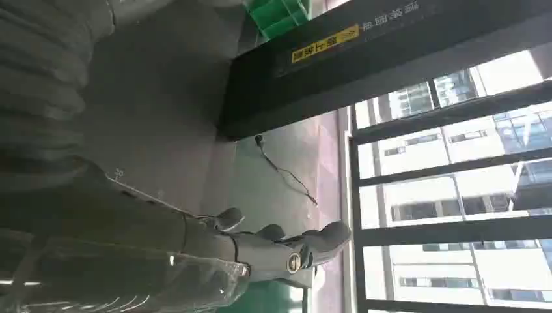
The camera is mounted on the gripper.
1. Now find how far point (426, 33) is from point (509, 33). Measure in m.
0.065 metres
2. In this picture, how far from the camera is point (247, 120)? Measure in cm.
38.0 centimetres
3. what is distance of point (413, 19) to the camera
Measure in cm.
29.3 centimetres
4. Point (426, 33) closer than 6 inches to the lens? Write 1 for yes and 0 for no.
0
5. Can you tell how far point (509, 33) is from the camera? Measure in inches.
9.3 inches
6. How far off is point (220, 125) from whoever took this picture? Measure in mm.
405 millimetres
